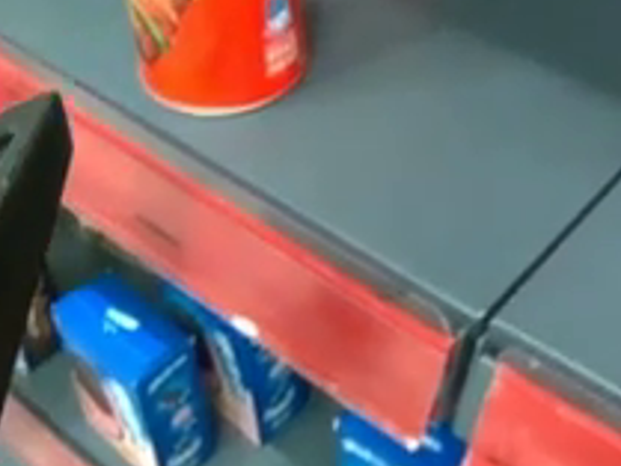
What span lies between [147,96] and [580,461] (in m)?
0.208

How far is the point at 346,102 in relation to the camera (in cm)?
35.8

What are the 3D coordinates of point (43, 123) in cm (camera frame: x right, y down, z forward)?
(-3.0, -1.3, 11.2)

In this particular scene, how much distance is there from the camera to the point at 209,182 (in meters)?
0.342

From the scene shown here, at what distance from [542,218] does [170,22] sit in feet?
0.472

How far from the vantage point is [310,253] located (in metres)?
0.318

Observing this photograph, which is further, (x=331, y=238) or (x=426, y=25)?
(x=426, y=25)

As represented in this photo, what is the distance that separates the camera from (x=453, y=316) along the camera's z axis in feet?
0.947

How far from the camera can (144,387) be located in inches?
24.18

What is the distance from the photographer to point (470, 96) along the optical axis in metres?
0.354

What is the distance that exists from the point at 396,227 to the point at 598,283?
0.066m

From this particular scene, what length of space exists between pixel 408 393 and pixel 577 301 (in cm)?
5.9

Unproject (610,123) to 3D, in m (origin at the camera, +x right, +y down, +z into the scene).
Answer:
(0.106, -0.039, 0.336)

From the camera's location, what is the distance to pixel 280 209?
326mm

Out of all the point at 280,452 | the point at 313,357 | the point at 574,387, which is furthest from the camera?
the point at 280,452

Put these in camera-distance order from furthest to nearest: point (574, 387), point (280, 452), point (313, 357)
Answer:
point (280, 452)
point (313, 357)
point (574, 387)

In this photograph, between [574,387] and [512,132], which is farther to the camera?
[512,132]

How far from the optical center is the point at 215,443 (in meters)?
0.712

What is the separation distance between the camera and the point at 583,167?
1.058 feet

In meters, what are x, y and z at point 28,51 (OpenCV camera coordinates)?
(-0.115, -0.075, 0.402)

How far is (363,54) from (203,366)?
1.139 feet

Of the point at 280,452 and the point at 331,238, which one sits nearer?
the point at 331,238
